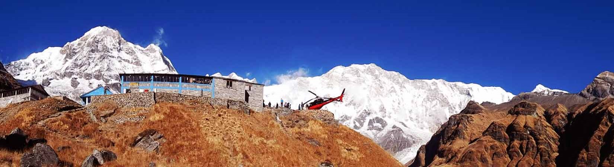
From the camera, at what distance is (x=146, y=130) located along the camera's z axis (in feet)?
148

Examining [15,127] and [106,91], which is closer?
[15,127]

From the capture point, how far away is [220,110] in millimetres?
55781

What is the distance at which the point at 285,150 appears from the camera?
50031 mm

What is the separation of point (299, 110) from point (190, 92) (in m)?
14.9

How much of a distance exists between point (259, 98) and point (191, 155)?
23.1m

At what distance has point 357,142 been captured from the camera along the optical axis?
60188mm

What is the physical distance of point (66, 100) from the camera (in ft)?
187

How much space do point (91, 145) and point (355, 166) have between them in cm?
2568

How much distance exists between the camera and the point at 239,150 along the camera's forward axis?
4650 centimetres

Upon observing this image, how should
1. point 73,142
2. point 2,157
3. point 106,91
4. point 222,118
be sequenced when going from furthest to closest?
point 106,91 → point 222,118 → point 73,142 → point 2,157

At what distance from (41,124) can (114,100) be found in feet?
28.6

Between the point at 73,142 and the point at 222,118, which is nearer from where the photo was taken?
the point at 73,142

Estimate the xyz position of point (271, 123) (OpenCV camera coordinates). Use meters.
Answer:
(-3.94, 4.52, 58.38)

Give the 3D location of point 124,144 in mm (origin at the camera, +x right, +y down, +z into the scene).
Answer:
(-14966, 5060, 42812)

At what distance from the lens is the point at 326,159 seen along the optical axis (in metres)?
52.5

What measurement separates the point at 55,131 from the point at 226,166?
14.4 m

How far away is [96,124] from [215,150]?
1139 cm

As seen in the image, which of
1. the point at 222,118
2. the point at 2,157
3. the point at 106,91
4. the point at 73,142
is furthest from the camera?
the point at 106,91

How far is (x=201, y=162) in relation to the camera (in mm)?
41375

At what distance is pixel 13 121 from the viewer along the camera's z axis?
4447cm

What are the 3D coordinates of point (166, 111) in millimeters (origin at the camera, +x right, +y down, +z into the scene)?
(-13595, 2690, 50562)

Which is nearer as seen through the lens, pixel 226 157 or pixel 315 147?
pixel 226 157
